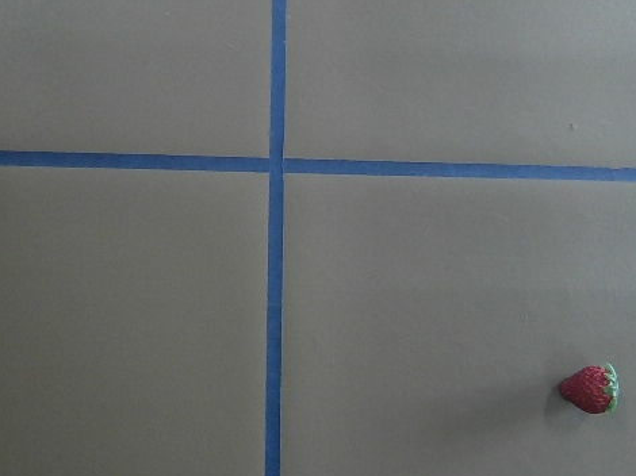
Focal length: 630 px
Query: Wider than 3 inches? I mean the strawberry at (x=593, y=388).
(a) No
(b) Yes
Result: (a)
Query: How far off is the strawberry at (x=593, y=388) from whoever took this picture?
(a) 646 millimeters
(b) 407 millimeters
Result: (b)
